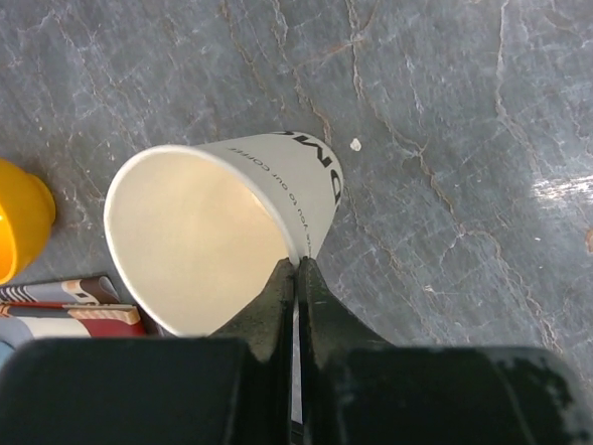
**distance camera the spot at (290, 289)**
About 114 mm.

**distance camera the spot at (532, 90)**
About 184 mm.

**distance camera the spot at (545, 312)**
About 218 mm.

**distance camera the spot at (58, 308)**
About 396 mm.

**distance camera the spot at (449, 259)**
About 229 mm.

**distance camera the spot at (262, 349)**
About 70 mm.

